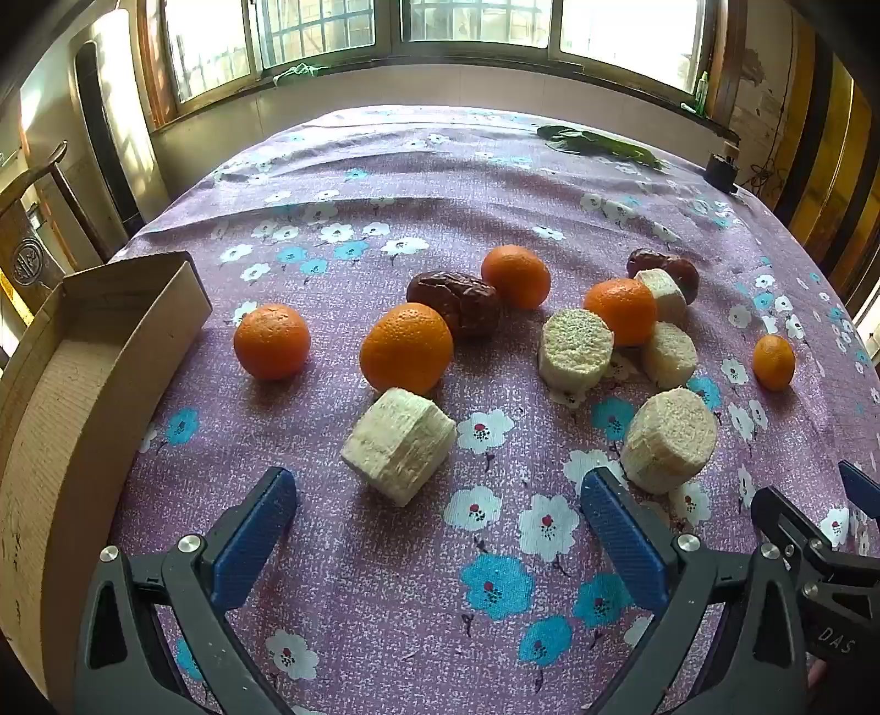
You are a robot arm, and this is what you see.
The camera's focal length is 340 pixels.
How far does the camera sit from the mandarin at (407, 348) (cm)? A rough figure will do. About 11 cm
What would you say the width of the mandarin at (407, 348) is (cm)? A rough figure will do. About 3 cm
